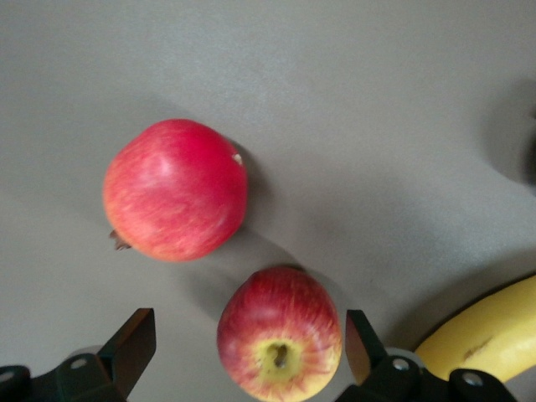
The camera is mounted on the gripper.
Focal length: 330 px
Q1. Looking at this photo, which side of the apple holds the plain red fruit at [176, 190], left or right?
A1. left

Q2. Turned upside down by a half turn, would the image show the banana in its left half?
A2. yes

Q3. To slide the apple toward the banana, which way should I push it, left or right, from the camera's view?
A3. right

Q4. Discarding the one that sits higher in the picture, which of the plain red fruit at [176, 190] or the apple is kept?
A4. the apple

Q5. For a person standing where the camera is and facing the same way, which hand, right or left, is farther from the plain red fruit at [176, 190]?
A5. right

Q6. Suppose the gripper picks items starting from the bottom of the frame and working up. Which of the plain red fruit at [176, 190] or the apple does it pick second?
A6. the plain red fruit

